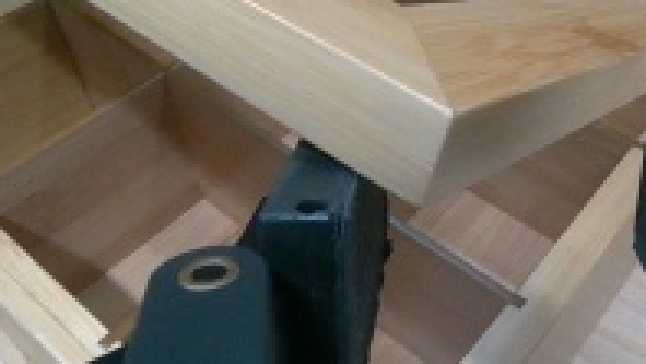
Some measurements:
> Pixel (14, 345) is how far from the camera in m? Number only.
0.268
> How far is pixel (480, 218) beyond pixel (434, 86) as seen from the camera in m? Number only.
0.200
> How far does the camera sit from pixel (313, 296) in m? Number only.
0.074
> How far from the camera would you say pixel (460, 116) is in m? Number only.
0.073
> From pixel (231, 237), how far is pixel (14, 345) in m? Number only.
0.079
> I need to know which of pixel (349, 309) and pixel (231, 237) is farther from the camera.
pixel (231, 237)
> How far is pixel (349, 309) to pixel (480, 218) in m? Number only.
0.210
